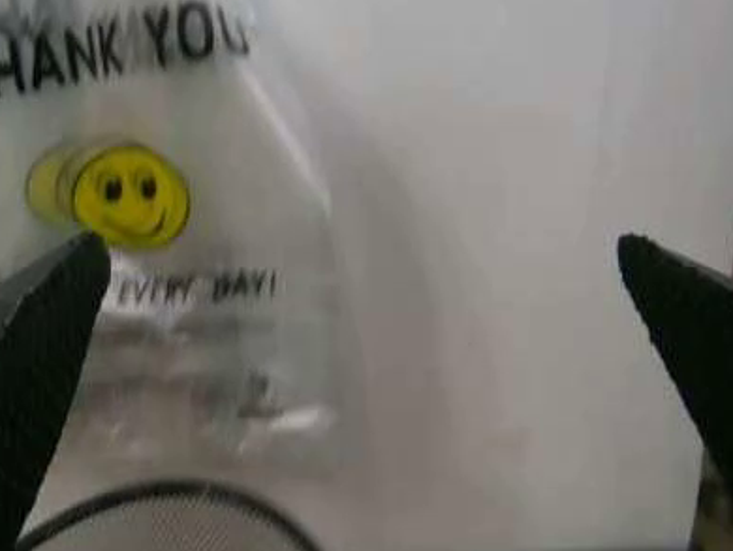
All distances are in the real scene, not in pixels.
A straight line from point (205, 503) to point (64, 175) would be 27.2cm long.
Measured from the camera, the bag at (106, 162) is 43.8cm away.
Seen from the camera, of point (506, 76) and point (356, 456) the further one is point (356, 456).
